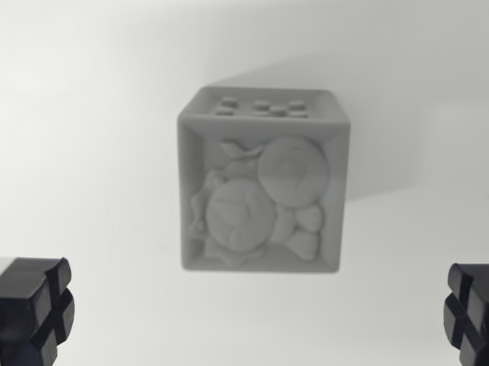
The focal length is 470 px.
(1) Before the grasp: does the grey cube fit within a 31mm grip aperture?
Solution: nope
